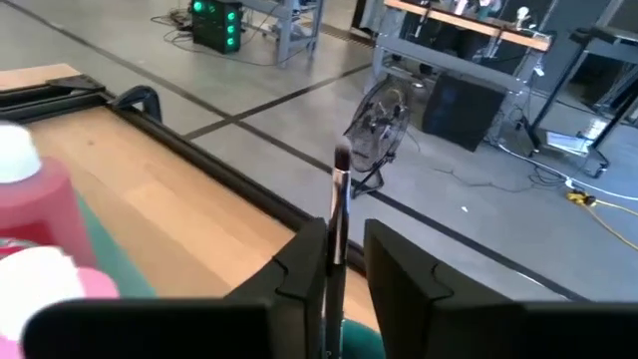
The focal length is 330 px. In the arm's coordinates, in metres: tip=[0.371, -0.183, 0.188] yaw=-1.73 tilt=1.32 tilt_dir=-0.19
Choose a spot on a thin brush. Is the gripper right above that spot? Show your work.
Thin brush: at (340, 203)
Going straight down, the gripper lands: below the image
Gap right in the image ≈ -0.006 m
Gap up in the image ≈ -0.005 m (measured parallel to the ground, though from here the point appears above the landing spot)
Image right, in the arm's axes = (cos(yaw), sin(yaw)) = (cos(-1.73), sin(-1.73)) = (-0.159, -0.987)
Image up, in the arm's axes = (-sin(yaw), cos(yaw)) = (0.987, -0.159)
Move = gap right × image right + gap up × image up = -0.006 × (-0.159, -0.987) + (-0.005) × (0.987, -0.159) = (-0.004, 0.007) m
New position = tip + move = (0.371, -0.183) + (-0.004, 0.007) = (0.367, -0.176) m
Distance to move = √((-0.004)² + 0.007²) = 0.008 m
Lined up (within 0.02 m)? 0.008 < 0.02, so yes
